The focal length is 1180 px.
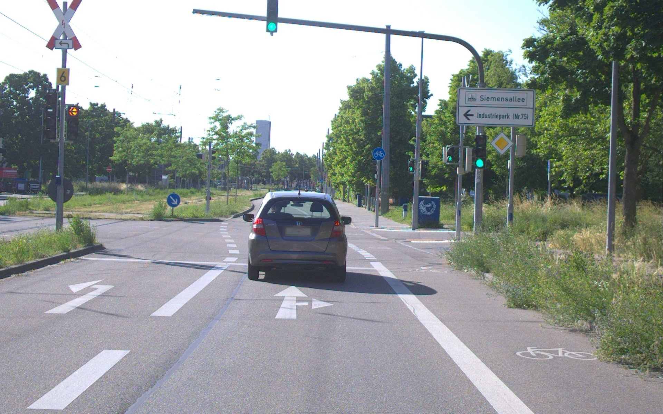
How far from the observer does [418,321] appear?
1443 centimetres

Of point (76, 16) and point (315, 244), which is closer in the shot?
point (315, 244)

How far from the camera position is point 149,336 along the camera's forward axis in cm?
1223

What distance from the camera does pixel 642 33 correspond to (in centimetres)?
2012

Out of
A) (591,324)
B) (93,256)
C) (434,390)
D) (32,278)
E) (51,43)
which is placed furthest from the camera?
(51,43)

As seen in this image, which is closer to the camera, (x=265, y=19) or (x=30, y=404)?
(x=30, y=404)

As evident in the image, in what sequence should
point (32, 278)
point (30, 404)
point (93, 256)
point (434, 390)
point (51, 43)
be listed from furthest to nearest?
point (51, 43), point (93, 256), point (32, 278), point (434, 390), point (30, 404)

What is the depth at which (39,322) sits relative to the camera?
13112mm

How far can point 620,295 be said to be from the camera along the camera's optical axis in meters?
13.1

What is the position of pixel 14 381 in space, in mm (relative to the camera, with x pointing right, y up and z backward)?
(-2483, -1396, -9327)

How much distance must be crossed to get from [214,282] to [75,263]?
450cm

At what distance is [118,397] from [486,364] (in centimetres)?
361

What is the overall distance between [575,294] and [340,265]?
5679 millimetres

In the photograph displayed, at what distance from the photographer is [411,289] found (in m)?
19.1

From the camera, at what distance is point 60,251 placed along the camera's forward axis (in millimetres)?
23198

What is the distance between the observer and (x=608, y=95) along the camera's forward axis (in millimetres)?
28524

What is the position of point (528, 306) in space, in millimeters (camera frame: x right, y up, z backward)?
(2710, -1401, -16128)

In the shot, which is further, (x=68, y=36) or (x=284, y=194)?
(x=68, y=36)

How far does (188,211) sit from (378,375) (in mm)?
42425

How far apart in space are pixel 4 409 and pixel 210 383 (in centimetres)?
185

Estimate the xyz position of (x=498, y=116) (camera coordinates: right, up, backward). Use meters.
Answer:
(4.05, 2.06, -28.37)

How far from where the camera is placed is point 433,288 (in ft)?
63.8

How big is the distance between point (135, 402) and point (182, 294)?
836cm
